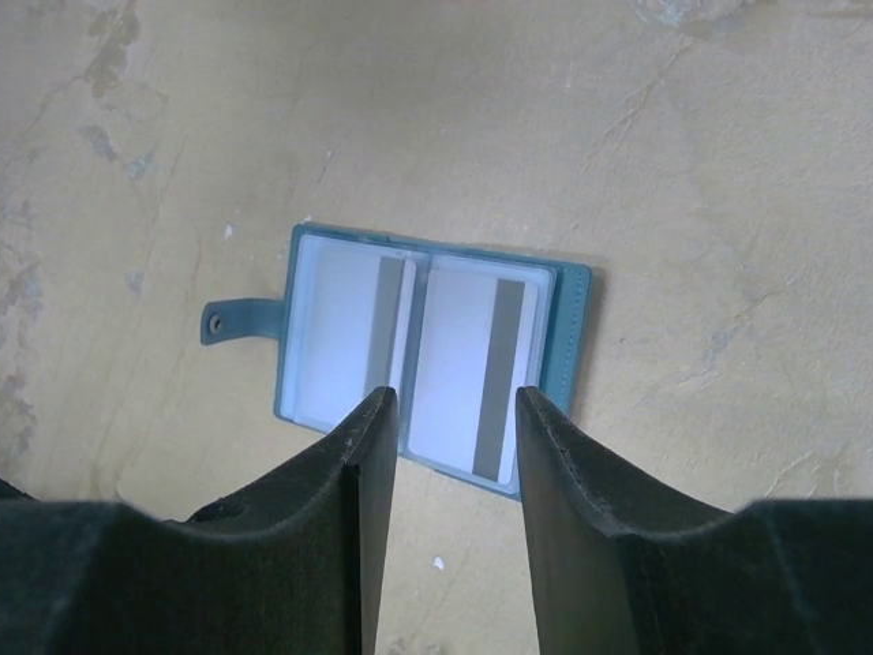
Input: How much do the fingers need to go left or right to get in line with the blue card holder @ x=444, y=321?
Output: left by 0.6 centimeters
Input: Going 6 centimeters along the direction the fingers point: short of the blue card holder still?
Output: yes
